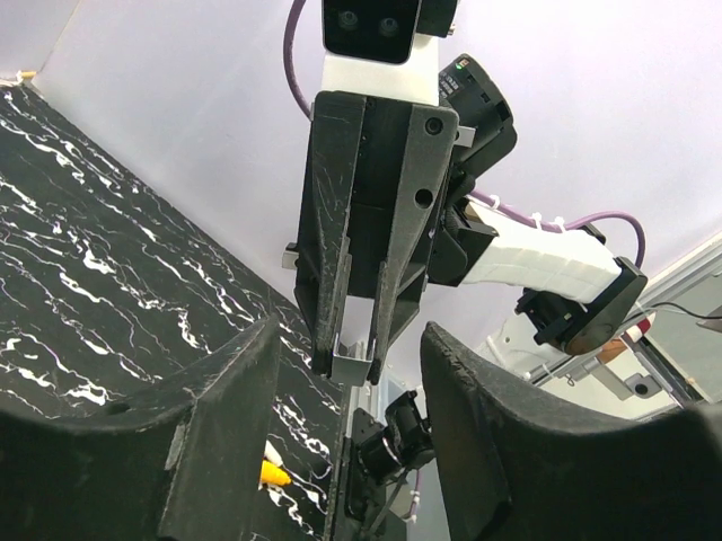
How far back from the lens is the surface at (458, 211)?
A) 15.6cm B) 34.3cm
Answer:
B) 34.3cm
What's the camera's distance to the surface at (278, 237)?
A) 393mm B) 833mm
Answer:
B) 833mm
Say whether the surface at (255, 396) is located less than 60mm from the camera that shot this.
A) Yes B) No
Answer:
B) No
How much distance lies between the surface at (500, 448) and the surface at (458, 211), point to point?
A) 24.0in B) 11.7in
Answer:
B) 11.7in
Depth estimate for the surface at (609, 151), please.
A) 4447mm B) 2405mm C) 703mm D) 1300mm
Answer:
C) 703mm
